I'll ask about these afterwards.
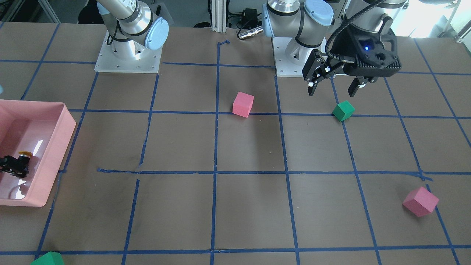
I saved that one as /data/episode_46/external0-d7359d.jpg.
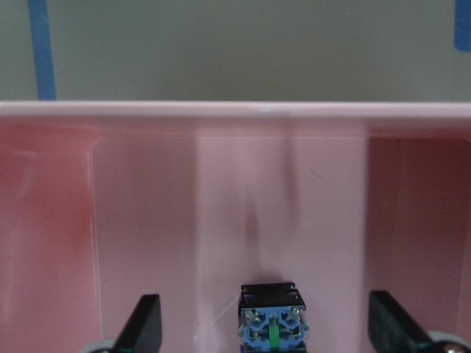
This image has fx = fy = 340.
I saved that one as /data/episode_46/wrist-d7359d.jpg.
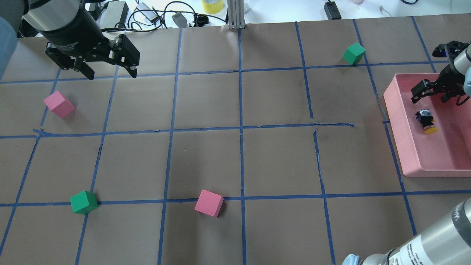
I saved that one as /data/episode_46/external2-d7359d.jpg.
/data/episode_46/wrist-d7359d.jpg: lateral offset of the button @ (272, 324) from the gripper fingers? 0.2 inches to the right
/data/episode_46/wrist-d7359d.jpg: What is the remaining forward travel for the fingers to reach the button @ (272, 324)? around 0.5 inches
